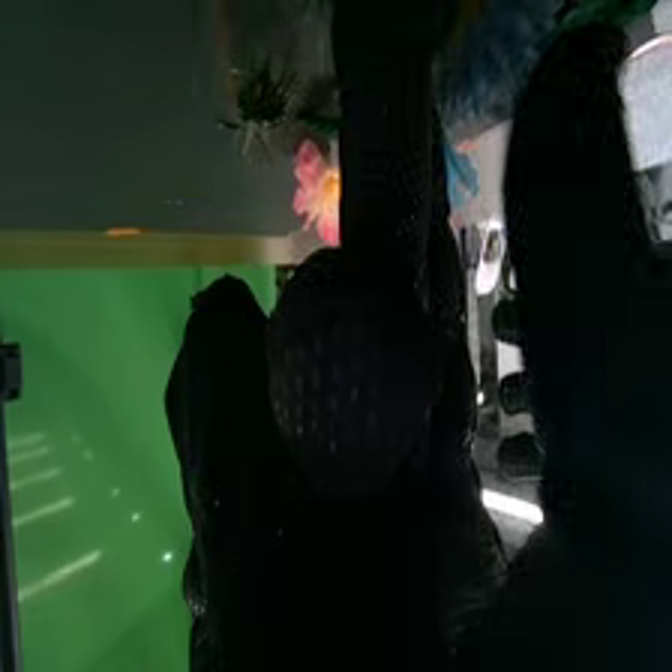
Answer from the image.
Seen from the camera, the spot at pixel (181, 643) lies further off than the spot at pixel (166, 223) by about 3.1 feet.
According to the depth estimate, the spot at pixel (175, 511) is 4.0 feet from the camera.
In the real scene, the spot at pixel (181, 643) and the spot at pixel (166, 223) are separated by 4.1 feet, point to point.
